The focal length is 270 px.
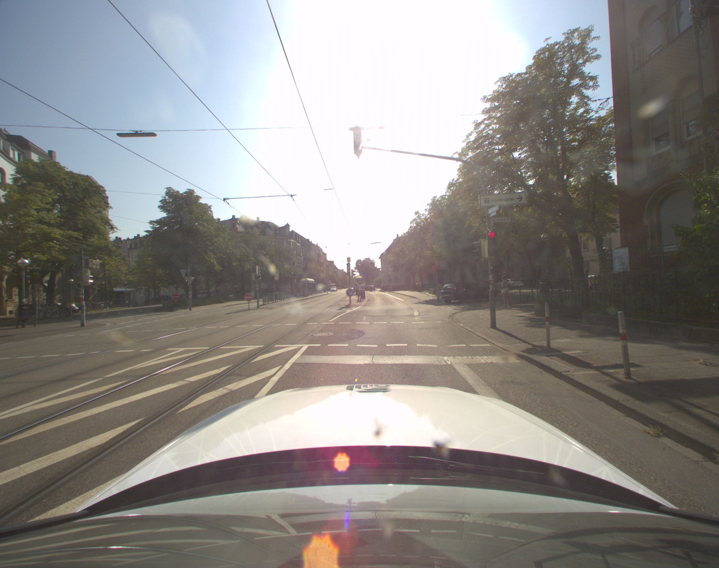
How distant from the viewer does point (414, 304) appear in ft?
62.1

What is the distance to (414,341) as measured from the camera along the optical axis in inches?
279

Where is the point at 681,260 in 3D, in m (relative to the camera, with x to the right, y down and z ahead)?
(6.62, -0.46, 5.62)

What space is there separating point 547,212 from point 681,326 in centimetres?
1423

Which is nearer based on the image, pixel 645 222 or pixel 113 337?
pixel 113 337

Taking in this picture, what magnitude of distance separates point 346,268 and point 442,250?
1201 cm

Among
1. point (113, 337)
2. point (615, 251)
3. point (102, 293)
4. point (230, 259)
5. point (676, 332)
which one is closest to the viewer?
point (676, 332)

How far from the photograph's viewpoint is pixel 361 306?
19295 millimetres

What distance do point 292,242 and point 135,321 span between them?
6354 centimetres

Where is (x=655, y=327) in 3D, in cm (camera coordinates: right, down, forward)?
(643, 99, 595)

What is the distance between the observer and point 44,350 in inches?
328

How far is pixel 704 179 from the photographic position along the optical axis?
4.86 meters

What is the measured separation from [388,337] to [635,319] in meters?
5.92

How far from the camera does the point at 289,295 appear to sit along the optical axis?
34.5 metres

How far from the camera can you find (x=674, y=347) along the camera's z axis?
191 inches

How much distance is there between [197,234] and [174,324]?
943 inches

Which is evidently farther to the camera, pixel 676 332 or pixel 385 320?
pixel 385 320

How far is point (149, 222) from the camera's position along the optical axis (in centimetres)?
2938

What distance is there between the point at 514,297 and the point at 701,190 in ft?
59.5

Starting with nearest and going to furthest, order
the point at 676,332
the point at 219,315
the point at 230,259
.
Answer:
1. the point at 676,332
2. the point at 219,315
3. the point at 230,259

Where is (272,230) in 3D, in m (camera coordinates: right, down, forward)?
(-25.39, -14.17, 74.33)

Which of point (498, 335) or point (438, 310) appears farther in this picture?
point (438, 310)

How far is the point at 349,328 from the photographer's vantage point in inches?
368
